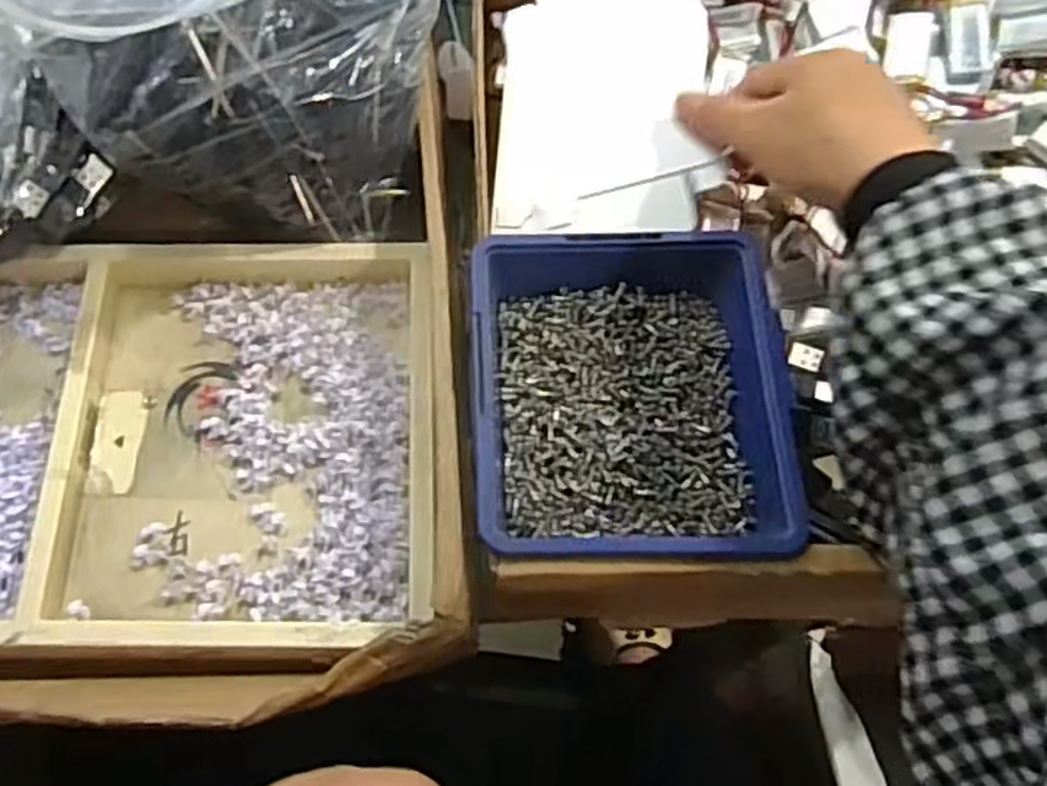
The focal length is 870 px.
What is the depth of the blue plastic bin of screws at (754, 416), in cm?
36.7
